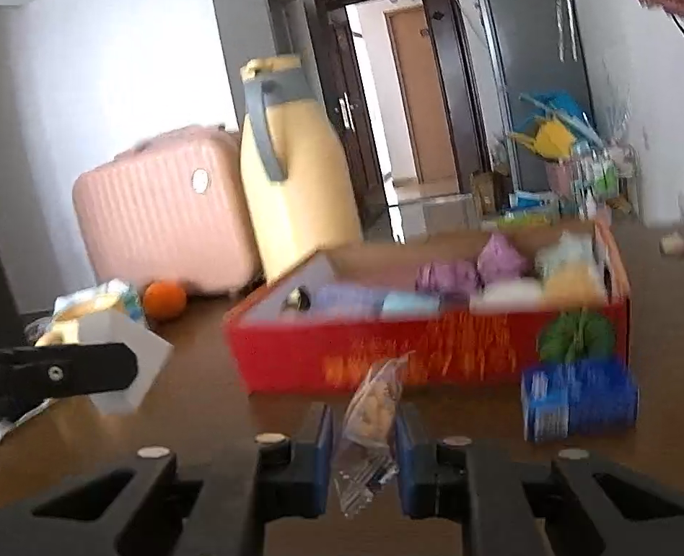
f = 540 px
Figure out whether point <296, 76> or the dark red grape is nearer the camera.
I can't spot any dark red grape.
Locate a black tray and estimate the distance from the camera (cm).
This image doesn't seem to have a black tray in it.
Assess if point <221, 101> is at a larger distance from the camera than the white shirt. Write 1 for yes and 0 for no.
I don't see the white shirt anywhere in the frame.
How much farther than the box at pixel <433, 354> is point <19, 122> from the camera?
About 293.9 centimetres.
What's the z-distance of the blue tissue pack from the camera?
The depth is 30.1 centimetres.
